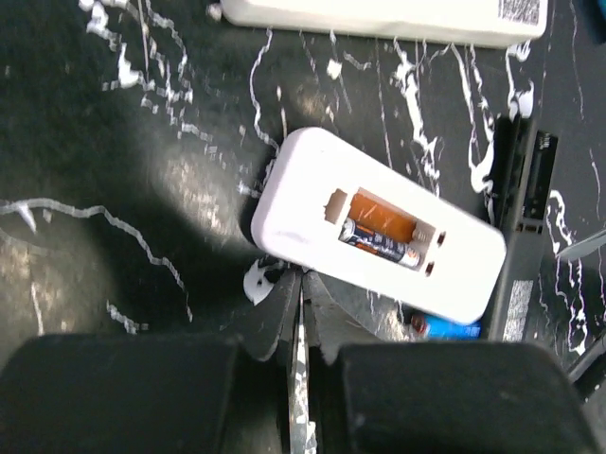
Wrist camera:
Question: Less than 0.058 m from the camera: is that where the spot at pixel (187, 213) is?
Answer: no

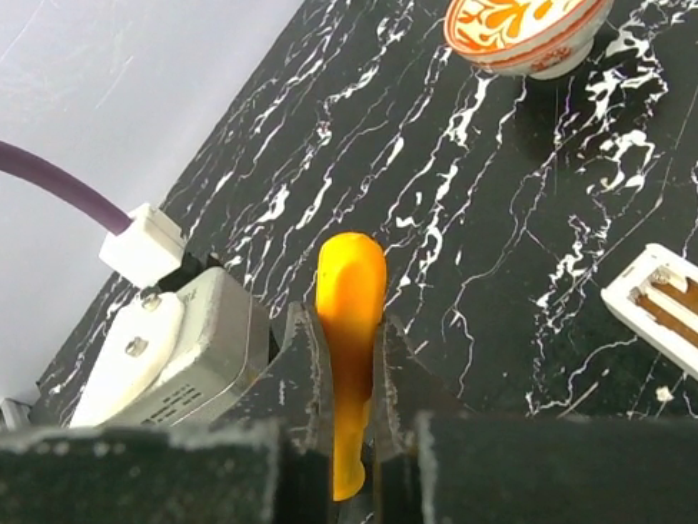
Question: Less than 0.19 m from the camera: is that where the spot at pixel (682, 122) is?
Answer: no

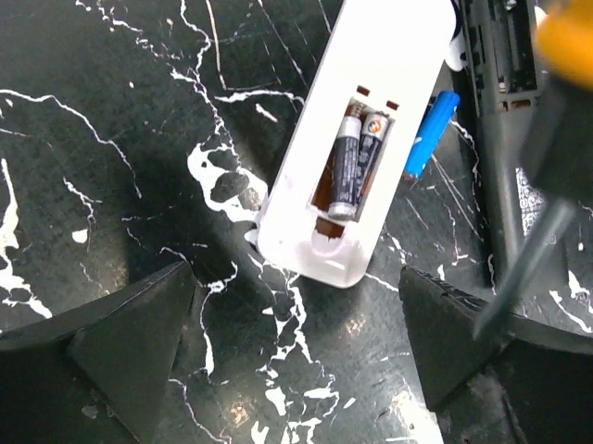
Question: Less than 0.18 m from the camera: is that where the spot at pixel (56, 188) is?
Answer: yes

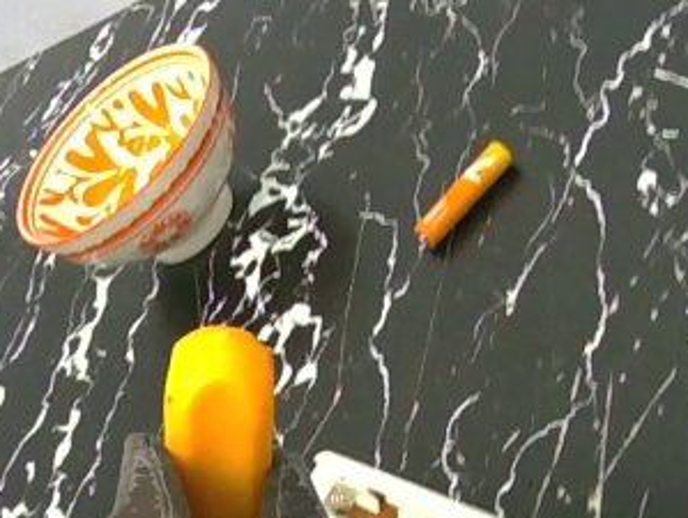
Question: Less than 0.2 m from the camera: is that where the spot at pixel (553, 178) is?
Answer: no

